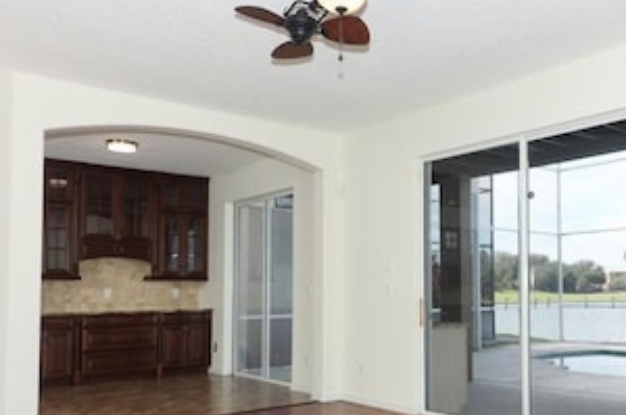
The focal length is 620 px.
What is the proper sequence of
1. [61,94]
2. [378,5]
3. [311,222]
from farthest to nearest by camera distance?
[311,222], [61,94], [378,5]

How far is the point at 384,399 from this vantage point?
6046mm

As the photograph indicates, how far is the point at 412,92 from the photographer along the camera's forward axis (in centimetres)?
541

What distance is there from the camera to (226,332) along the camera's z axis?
28.8 ft

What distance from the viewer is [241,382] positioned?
8.01 m

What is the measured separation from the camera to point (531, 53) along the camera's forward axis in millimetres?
4390

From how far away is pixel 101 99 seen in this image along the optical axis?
558cm

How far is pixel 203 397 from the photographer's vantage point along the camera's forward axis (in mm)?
6974

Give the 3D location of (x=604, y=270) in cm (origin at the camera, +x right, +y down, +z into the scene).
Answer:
(220, 47, 442)

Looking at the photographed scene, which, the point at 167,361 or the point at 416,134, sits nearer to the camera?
the point at 416,134

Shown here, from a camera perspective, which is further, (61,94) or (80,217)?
(80,217)

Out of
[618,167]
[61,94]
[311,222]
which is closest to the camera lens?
[618,167]

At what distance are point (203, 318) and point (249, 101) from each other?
413 cm

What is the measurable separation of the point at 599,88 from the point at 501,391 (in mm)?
2624

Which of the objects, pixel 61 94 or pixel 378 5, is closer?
pixel 378 5

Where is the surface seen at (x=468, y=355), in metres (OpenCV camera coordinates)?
(1.45, 1.38, 5.54)

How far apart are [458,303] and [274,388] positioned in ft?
9.35

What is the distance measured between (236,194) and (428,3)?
18.3 ft

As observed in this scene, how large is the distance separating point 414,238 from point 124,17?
313cm

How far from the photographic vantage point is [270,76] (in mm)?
5100

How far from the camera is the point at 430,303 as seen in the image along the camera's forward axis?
19.0ft

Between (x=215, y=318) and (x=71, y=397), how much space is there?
2.28 meters

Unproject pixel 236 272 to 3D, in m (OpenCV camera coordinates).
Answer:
(-1.03, 0.94, 9.03)
